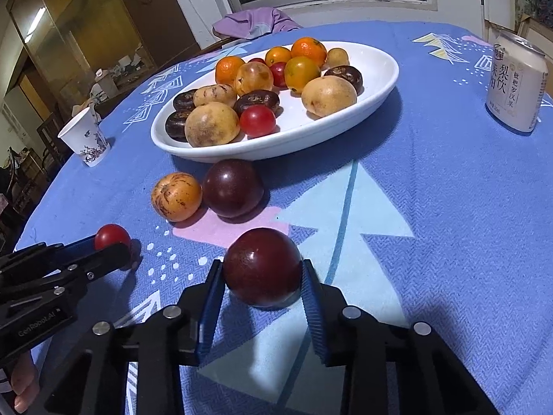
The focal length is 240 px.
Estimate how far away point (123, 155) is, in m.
0.30
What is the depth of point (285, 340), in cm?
10.9
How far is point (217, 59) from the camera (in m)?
0.44
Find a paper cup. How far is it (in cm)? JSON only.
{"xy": [82, 134], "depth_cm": 29.0}
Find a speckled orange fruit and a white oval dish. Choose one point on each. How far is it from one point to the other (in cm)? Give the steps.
Speckled orange fruit: pixel (177, 195), depth ≈ 16.0 cm
White oval dish: pixel (300, 131), depth ≈ 13.1 cm
Gap across the image ≈ 8.7 cm
Depth gap = 16.0 - 13.1 = 2.9 cm
Straight-line distance = √(gap across the image² + depth gap²) = √(8.7² + 2.9²) = 9.2 cm
